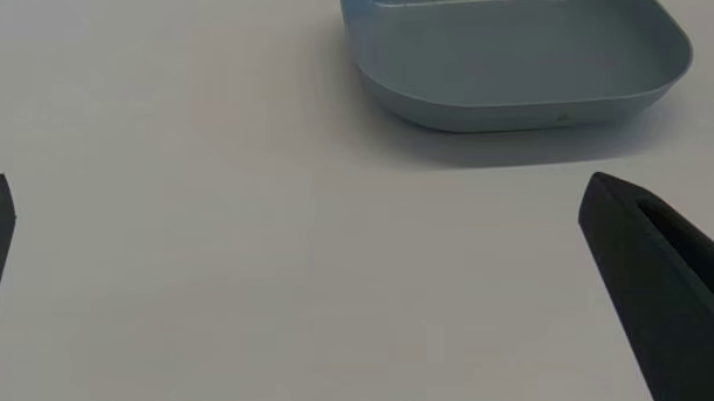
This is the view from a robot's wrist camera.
Q: Which object lies further away from the lens, pixel column 261, row 182 or pixel column 266, row 358? Answer in JSON.
A: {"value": "pixel column 261, row 182"}
Q: For the log: distance between pixel column 261, row 182 and pixel column 397, row 122 (cm)? Roughly is fine. Answer in JSON.
A: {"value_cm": 7}
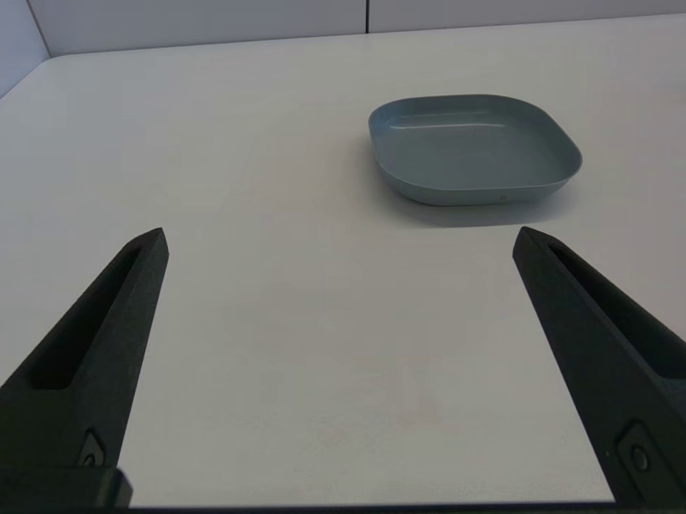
Q: Which object lies further away from the lens, pixel column 520, row 180 or pixel column 63, row 278? Answer in JSON.
A: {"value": "pixel column 520, row 180"}
Q: For the log: distance between pixel column 578, row 21 and pixel column 53, row 166 (cm)? Roughly is fine. Answer in JSON.
A: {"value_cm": 63}
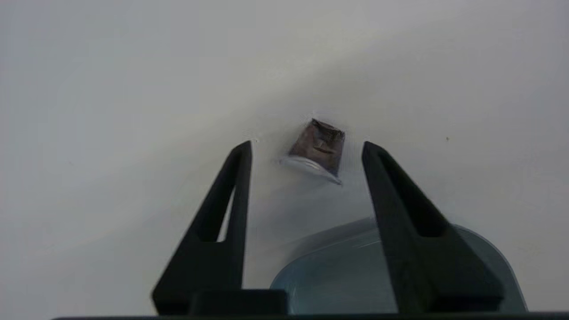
Q: For the log: distance between pixel column 210, row 151 and pixel column 385, row 283 (cm)? Roughly is fine. Answer in JSON.
A: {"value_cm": 13}
